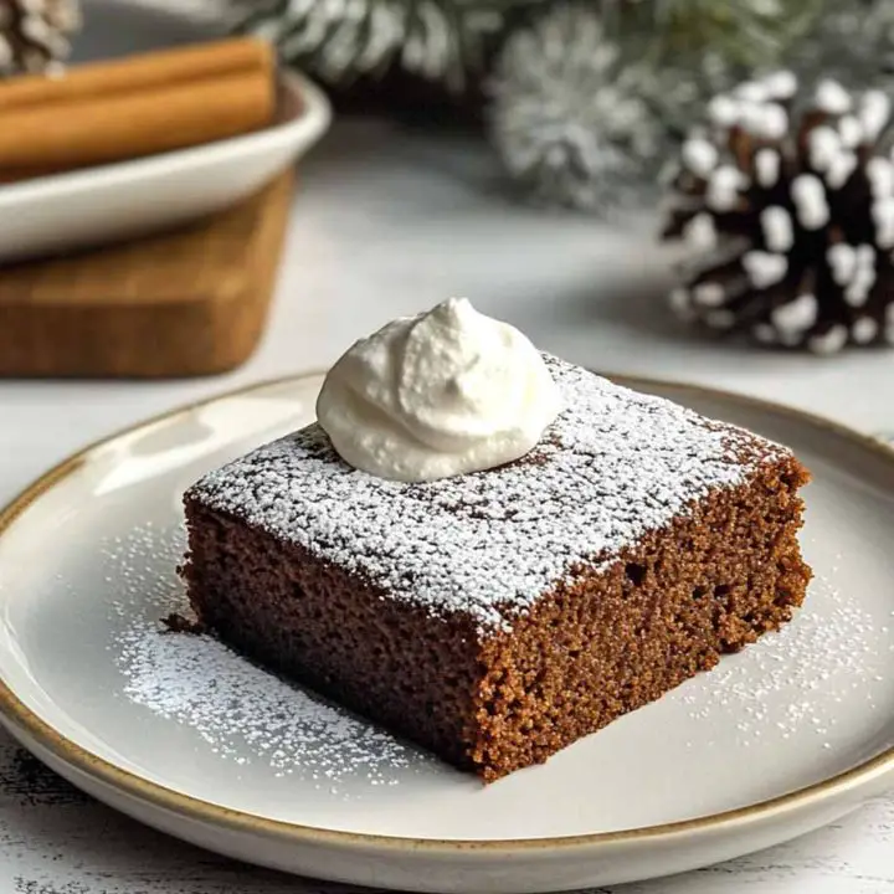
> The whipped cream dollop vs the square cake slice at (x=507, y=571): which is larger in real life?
the square cake slice
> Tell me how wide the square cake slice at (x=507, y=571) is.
approx. 0.06 meters
